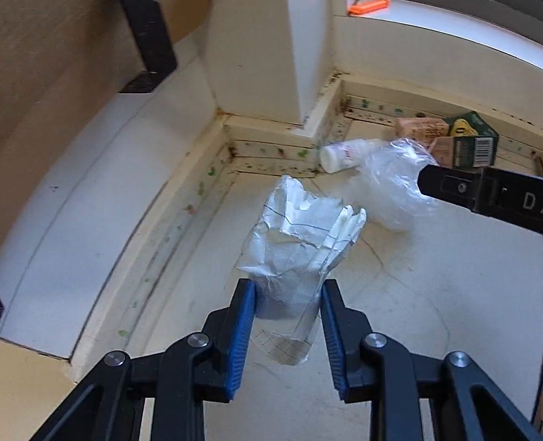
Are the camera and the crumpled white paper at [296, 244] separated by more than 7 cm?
yes
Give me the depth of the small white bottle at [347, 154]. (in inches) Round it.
Around 12 in.
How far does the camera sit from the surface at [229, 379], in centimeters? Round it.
I'd say 7 cm.
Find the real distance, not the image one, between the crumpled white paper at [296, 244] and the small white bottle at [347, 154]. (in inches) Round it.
Straight line: 9 in.
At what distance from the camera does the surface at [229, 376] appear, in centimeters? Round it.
I'd say 7 cm.
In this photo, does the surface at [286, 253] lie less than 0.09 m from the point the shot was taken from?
no
